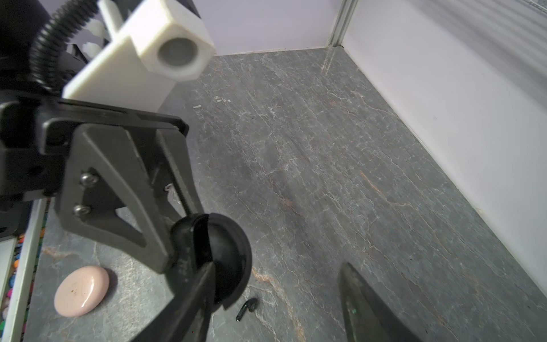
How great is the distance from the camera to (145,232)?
0.099 m

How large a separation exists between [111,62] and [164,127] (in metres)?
0.046

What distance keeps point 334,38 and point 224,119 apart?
499 mm

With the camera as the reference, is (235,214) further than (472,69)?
No

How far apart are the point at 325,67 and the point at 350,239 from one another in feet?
1.464

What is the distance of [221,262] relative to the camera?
10.3 centimetres

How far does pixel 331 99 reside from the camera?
0.488 meters

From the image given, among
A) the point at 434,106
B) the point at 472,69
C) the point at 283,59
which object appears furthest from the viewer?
the point at 283,59

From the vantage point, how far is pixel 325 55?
0.588 metres

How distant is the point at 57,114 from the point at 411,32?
623mm

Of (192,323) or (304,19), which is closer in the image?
(192,323)

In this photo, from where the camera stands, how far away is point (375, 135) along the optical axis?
446 millimetres

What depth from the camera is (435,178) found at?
16.11 inches

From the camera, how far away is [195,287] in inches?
2.96

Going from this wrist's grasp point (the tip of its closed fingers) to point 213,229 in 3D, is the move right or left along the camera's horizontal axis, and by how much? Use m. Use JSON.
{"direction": "left", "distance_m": 0.034}

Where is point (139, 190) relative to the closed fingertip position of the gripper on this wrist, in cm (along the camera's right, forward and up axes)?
(-7.2, 0.7, 3.8)

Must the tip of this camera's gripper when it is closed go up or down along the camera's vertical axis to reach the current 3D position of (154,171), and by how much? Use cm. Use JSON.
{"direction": "up", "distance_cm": 4.5}

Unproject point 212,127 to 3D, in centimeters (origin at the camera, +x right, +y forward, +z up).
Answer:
(-13.0, 39.1, 7.0)

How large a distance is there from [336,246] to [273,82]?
0.381m

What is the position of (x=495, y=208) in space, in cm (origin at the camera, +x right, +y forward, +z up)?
(42.9, 37.6, -8.2)

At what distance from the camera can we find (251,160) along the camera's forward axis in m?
0.366

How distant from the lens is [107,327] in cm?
22.4

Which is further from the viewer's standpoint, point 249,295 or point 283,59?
point 283,59

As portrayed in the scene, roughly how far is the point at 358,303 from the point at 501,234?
0.502 metres

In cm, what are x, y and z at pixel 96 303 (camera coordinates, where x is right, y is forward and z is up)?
(-21.2, 22.6, -15.3)

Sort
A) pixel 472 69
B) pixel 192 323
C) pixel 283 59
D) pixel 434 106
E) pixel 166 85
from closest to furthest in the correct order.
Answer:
pixel 192 323 → pixel 166 85 → pixel 472 69 → pixel 434 106 → pixel 283 59

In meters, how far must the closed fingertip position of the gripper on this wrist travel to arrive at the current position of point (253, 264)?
0.206
